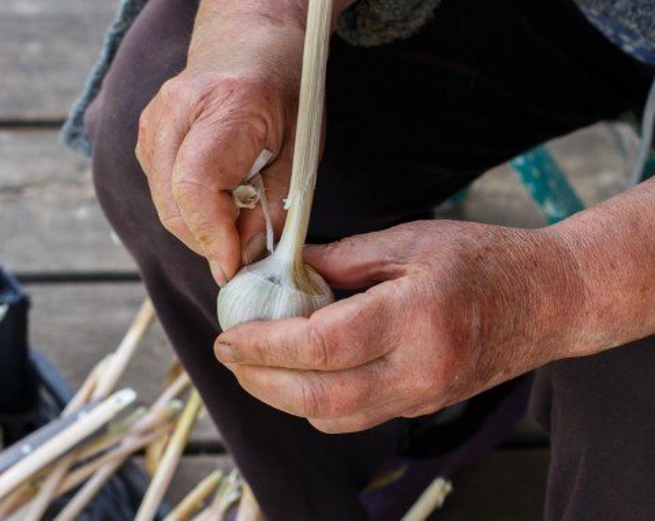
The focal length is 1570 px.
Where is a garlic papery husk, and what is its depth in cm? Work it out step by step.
Position in the image: (272, 293)
Edge pixels: (219, 302), (326, 284)
Size in pixels = √((326 - 219)² + (302 - 284)²) = 109 px
Actual size ≈ 5.0 cm
Distance from the camera = focal length × actual size / size in pixels = 1570 × 5.0 / 109 = 72.0 cm
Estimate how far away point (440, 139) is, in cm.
96.5
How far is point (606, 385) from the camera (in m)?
0.80
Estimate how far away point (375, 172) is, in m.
0.94
